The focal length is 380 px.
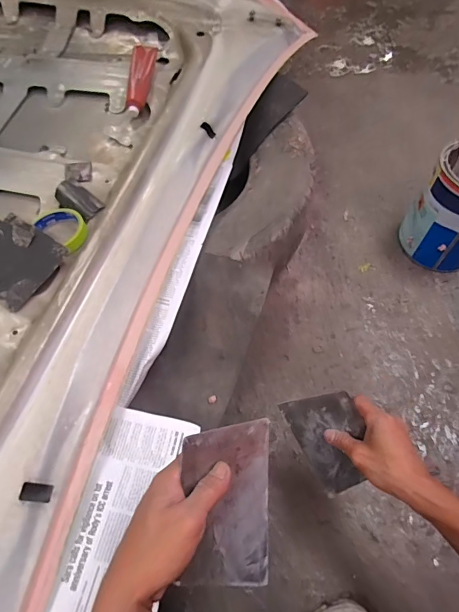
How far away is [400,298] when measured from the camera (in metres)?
0.793

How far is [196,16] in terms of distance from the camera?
2.792ft

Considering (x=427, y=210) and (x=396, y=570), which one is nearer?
(x=396, y=570)

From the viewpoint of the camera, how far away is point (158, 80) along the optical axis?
78.9cm

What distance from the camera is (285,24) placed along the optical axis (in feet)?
2.841

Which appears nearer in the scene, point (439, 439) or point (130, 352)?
point (130, 352)

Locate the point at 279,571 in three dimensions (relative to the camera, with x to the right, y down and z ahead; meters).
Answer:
(0.072, 0.387, 0.553)

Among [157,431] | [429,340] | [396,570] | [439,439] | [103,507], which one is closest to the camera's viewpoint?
[103,507]

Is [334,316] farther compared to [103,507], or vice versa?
[334,316]

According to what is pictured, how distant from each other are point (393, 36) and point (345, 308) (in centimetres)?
116.9

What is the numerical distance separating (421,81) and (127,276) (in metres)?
1.210

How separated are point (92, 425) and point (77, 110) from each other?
2.079ft

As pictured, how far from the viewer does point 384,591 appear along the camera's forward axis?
0.543 metres

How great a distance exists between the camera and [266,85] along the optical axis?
0.799m

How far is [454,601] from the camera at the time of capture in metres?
0.535

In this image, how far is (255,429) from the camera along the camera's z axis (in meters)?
0.380

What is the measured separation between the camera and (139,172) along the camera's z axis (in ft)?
2.024

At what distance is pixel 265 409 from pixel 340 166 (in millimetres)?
662

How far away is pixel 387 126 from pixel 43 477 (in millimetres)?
1175

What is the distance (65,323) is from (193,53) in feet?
2.078

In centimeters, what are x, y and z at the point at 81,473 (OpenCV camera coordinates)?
(-16.7, 18.9, 43.0)

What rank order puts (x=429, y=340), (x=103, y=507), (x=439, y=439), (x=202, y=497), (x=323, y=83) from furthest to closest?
(x=323, y=83), (x=429, y=340), (x=439, y=439), (x=103, y=507), (x=202, y=497)

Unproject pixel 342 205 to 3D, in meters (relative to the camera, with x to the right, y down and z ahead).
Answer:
(0.270, -0.238, 0.910)
